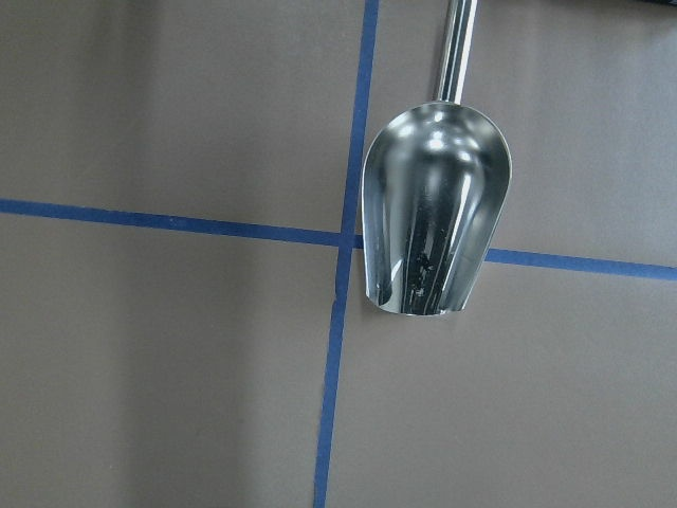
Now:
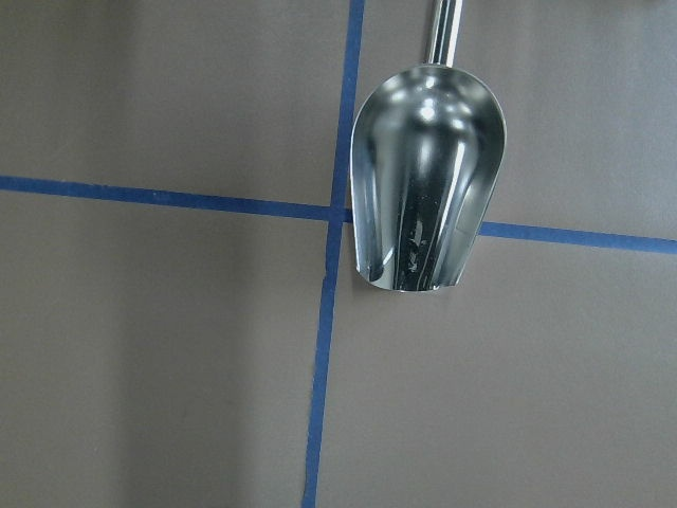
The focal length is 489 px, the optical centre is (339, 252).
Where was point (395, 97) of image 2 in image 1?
[404, 131]
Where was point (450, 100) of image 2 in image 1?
[457, 133]
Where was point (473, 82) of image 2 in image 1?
[480, 118]
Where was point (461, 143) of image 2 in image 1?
[468, 175]
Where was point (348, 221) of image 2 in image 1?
[358, 247]
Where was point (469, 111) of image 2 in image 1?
[475, 145]
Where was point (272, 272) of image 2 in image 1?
[284, 296]
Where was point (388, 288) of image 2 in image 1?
[396, 312]
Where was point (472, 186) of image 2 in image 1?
[478, 215]
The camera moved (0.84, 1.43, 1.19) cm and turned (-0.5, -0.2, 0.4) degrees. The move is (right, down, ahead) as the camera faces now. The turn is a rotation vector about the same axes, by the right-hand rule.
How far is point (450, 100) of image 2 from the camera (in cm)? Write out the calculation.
Match in image 1: (457, 133)
Lens distortion: small
With the camera's turn undone = (457, 133) rotated by (0.5, 0.2, -0.4) degrees = (458, 128)
Shift in y = 128 - 100 = 28 px
Pixels from centre = 128 - 252 = -124 px
Depth = (focal length * move down - pixels from centre * move ahead) / shift = (489 * 1.43 - (-124) * 1.19) / 28 = (699.27 - (-147.56)) / 28 = 846.83 / 28 = 30.2 cm
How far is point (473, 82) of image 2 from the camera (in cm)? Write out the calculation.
Match in image 1: (480, 118)
Lens distortion: small
With the camera's turn undone = (480, 118) rotated by (0.5, 0.2, -0.4) degrees = (481, 112)
Shift in y = 112 - 82 = 30 px
Pixels from centre = 112 - 252 = -140 px
Depth = (focal length * move down - pixels from centre * move ahead) / shift = (489 * 1.43 - (-140) * 1.19) / 30 = (699.27 - (-166.6)) / 30 = 865.87 / 30 = 28.9 cm
